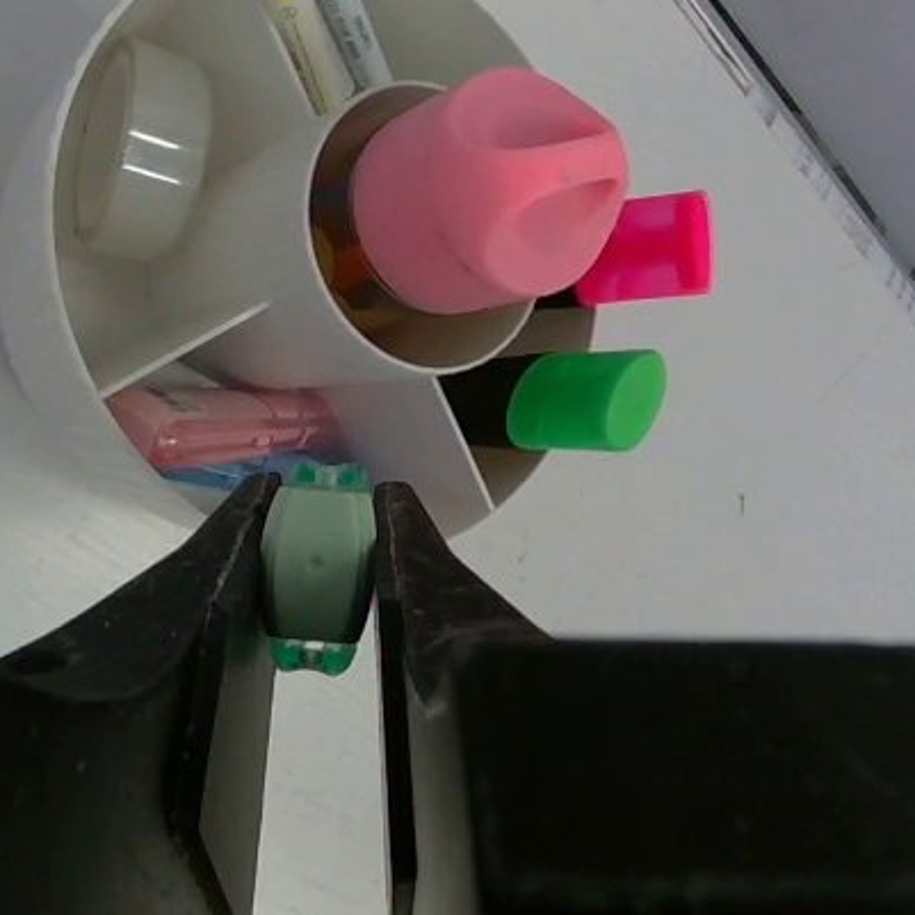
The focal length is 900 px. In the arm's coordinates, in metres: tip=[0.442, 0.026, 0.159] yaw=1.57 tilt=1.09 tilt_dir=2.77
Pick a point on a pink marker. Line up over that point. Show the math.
Pink marker: at (192, 425)
Where the gripper would land: (172, 492)
Offset right in the picture ≈ 0.003 m
Offset up in the picture ≈ 0.015 m
Picture right, in the arm's axes = (cos(yaw), sin(yaw)) = (cos(1.57), sin(1.57)) = (0.001, 1.000)
Picture up, in the arm's axes = (-sin(yaw), cos(yaw)) = (-1.000, 0.001)
Move = offset right * picture right + offset up * picture up = 0.003 * (0.001, 1.000) + 0.015 * (-1.000, 0.001) = (-0.015, 0.003) m
Target = tip + move = (0.442, 0.026) + (-0.015, 0.003) = (0.427, 0.029) m
Length of the move = sqrt((-0.015)^2 + 0.003^2) = 0.015 m
Already lined up (within 0.02 m)? 0.015 < 0.02, so yes
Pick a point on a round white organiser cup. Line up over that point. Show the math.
Round white organiser cup: at (96, 322)
Where the gripper would land: (172, 492)
Offset right in the picture ≈ -0.007 m
Offset up in the picture ≈ 0.043 m
Picture right, in the arm's axes = (cos(yaw), sin(yaw)) = (cos(1.57), sin(1.57)) = (0.001, 1.000)
Picture up, in the arm's axes = (-sin(yaw), cos(yaw)) = (-1.000, 0.001)
Move = offset right * picture right + offset up * picture up = -0.007 * (0.001, 1.000) + 0.043 * (-1.000, 0.001) = (-0.043, -0.007) m
Target = tip + move = (0.442, 0.026) + (-0.043, -0.007) = (0.399, 0.019) m
Length of the move = sqrt((-0.043)^2 + (-0.007)^2) = 0.044 m
Already lined up (within 0.02 m)? 0.044 >= 0.02, so no
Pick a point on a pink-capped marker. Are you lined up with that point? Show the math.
Pink-capped marker: at (487, 195)
Where the gripper would land: (172, 492)
Offset right in the picture ≈ 0.019 m
Offset up in the picture ≈ 0.050 m
Picture right, in the arm's axes = (cos(yaw), sin(yaw)) = (cos(1.57), sin(1.57)) = (0.001, 1.000)
Picture up, in the arm's axes = (-sin(yaw), cos(yaw)) = (-1.000, 0.001)
Move = offset right * picture right + offset up * picture up = 0.019 * (0.001, 1.000) + 0.050 * (-1.000, 0.001) = (-0.050, 0.019) m
Target = tip + move = (0.442, 0.026) + (-0.050, 0.019) = (0.392, 0.045) m
Length of the move = sqrt((-0.050)^2 + 0.019^2) = 0.053 m
Lined up (within 0.02 m)? 0.053 >= 0.02, so no
